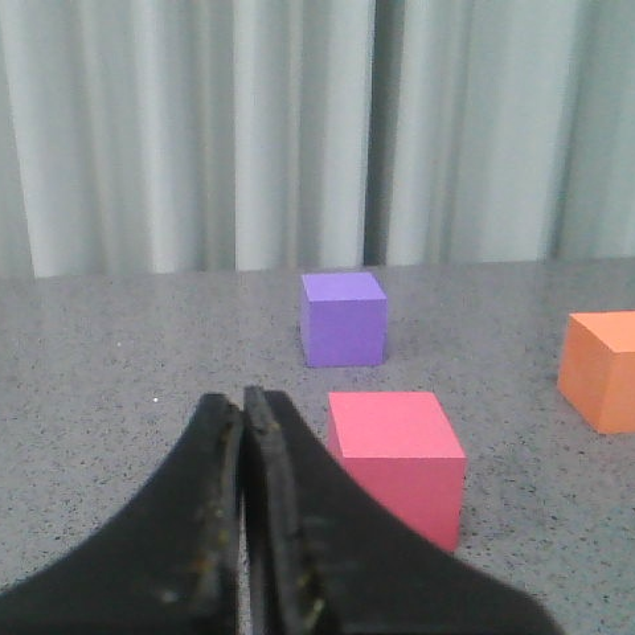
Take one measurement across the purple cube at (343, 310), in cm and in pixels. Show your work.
True size ≈ 7.9 cm
Edge pixels: (343, 273), (343, 365)
Size in pixels = 365 − 273 = 92 px
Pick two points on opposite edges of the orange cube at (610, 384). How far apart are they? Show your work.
True size ≈ 8.3 cm
Edge pixels: (610, 312), (610, 431)
Size in pixels = 431 − 312 = 119 px
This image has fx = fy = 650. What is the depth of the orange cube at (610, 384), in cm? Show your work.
Distance from the camera = focal length × true size ÷ size in pixels = 650 × 8.3 ÷ 119 = 45.3 cm
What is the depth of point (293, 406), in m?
0.11
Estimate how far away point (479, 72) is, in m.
0.71
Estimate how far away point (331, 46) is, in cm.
67.8
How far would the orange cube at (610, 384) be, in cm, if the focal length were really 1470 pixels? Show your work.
Distance from the camera = focal length × true size ÷ size in pixels = 1470 × 8.3 ÷ 119 = 102.5 cm
